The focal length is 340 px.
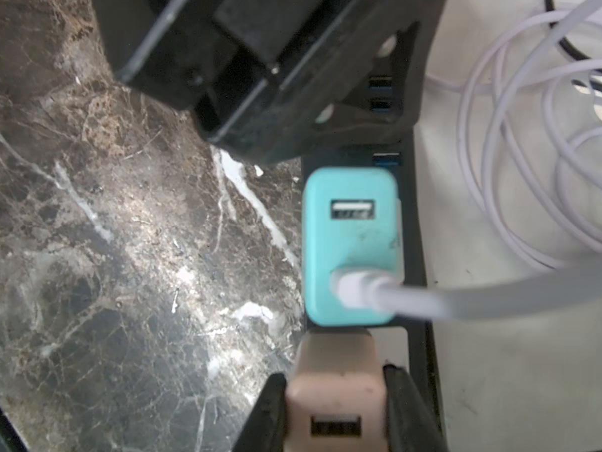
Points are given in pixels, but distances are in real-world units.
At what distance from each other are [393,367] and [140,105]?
0.166 m

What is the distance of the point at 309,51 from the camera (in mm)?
72

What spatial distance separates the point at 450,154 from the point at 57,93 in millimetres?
200

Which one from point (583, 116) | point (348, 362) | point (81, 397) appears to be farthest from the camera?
point (81, 397)

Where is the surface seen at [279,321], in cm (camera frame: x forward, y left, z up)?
(17.1, 0.9, -4.3)

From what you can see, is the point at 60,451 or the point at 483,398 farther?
the point at 60,451

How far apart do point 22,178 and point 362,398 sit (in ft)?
0.633

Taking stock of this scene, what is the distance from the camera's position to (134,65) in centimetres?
6.6

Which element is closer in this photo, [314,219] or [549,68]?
[314,219]

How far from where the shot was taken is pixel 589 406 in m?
0.145

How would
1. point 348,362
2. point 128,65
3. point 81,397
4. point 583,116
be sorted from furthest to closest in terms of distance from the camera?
point 81,397, point 583,116, point 348,362, point 128,65

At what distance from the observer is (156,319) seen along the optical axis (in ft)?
0.578

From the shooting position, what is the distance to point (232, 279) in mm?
173

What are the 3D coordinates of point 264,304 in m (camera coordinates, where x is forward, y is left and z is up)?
(0.172, 0.017, -0.035)

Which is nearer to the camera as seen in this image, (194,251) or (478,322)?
(478,322)

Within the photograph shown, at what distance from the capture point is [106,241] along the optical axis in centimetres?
17.9

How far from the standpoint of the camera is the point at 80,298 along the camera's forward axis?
18.0 cm

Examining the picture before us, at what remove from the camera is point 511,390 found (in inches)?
5.83

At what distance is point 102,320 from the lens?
0.179 metres

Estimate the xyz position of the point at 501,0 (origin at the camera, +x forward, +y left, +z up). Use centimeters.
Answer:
(14.9, -9.9, 10.4)

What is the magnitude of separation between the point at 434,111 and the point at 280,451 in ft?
0.457

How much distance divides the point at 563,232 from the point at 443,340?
7.4 cm

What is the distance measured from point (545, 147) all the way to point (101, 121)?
0.725ft
